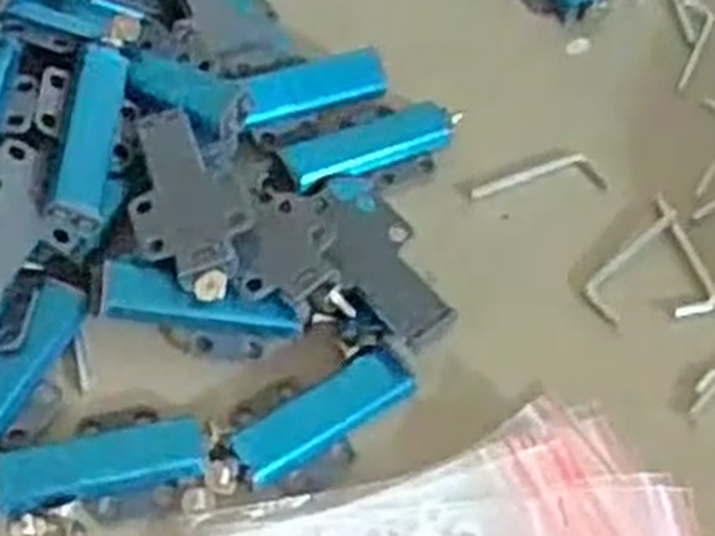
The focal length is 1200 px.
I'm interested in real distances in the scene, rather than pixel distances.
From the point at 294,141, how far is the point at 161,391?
5.34 inches

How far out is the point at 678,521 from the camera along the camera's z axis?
1.361 feet

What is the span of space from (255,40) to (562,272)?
0.164m

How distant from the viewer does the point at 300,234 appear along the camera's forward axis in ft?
1.471

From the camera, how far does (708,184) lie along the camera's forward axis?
1.765 feet

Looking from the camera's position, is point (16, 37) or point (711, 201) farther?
point (711, 201)

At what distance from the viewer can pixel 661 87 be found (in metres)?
0.578

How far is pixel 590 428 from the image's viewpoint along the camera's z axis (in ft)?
1.438

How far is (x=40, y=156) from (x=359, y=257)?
0.127 meters

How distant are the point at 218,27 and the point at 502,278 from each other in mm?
162

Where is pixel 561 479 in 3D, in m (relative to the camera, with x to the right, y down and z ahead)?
(0.069, 0.073, 0.419)

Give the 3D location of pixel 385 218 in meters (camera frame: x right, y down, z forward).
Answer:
(0.010, -0.018, 0.461)

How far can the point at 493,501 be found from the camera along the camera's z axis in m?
0.412

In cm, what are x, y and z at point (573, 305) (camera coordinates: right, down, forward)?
(8.5, 1.5, 49.3)

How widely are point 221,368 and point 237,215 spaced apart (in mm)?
57

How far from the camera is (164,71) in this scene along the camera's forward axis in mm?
489

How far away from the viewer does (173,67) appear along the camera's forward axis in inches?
19.28

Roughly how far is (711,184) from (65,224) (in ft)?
0.907

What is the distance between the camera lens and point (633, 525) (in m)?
0.411
